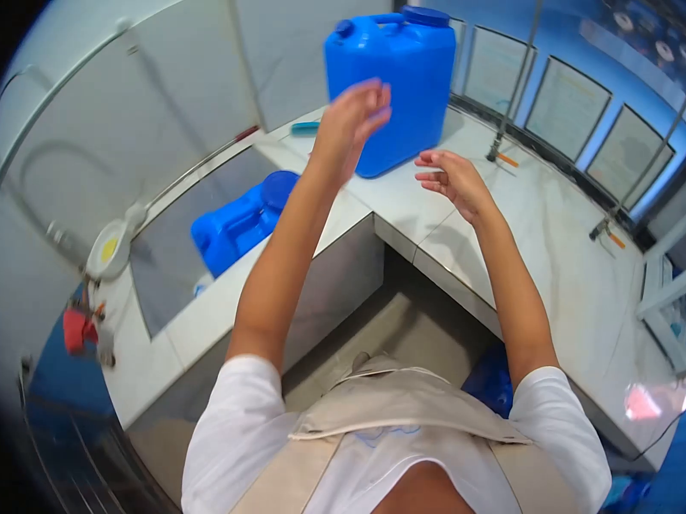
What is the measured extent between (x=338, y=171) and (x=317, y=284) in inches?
18.46

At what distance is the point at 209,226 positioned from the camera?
0.57 meters

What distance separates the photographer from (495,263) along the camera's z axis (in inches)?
12.43

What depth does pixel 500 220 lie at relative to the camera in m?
0.30

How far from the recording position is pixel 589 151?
0.51m

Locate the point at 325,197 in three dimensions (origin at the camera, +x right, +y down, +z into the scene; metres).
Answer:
(-0.020, -0.065, 0.285)

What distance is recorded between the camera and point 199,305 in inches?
22.78

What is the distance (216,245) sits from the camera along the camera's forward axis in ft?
1.87

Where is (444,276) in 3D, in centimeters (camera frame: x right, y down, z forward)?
(22.9, 4.5, 56.8)

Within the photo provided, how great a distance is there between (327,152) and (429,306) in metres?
1.26

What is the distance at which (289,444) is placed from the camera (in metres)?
0.18

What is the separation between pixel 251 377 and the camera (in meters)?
0.23

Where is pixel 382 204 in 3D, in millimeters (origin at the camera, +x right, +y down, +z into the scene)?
(98, -130, 646)

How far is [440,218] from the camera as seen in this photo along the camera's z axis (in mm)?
606
